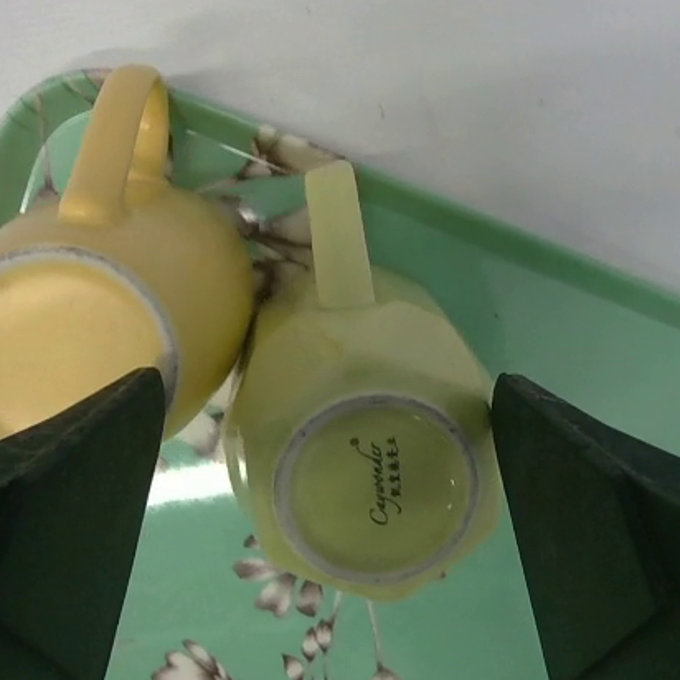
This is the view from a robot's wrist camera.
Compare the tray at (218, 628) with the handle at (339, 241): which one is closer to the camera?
handle
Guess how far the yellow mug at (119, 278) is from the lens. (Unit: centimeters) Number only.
15.2
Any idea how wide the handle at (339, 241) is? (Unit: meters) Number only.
0.014
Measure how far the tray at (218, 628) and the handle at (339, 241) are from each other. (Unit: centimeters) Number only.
19.0
